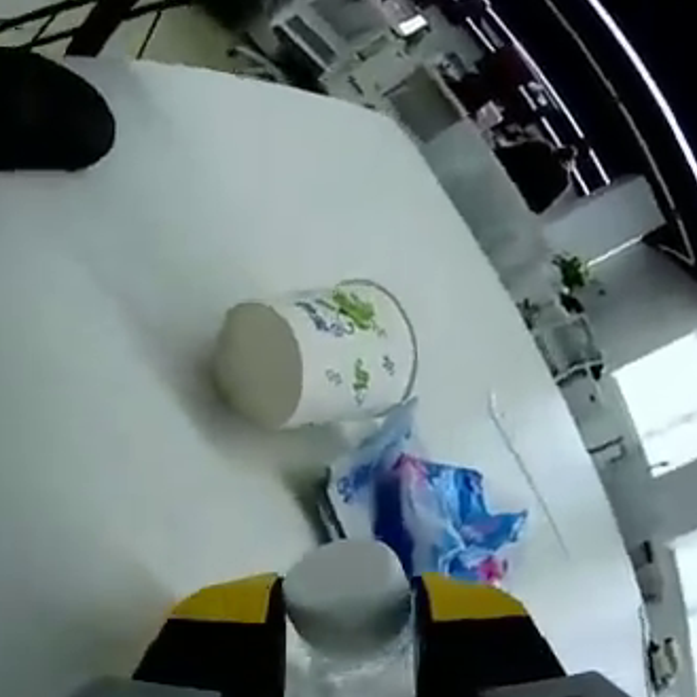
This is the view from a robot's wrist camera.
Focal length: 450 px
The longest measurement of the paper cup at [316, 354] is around 4 inches.
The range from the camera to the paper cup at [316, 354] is 7 inches.
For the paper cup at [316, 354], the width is 2 inches.
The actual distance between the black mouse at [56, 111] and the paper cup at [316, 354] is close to 6 inches.
